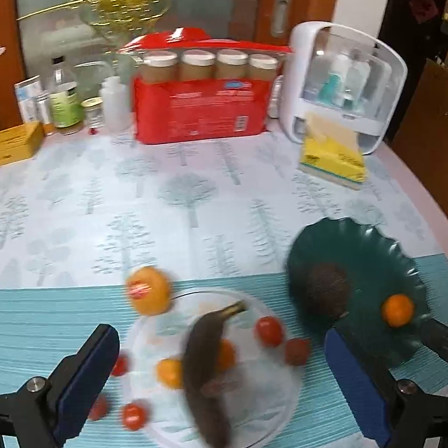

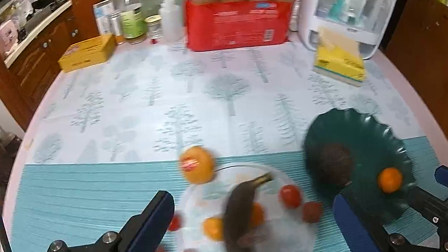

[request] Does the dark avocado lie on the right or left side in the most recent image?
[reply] right
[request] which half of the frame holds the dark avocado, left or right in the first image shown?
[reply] right
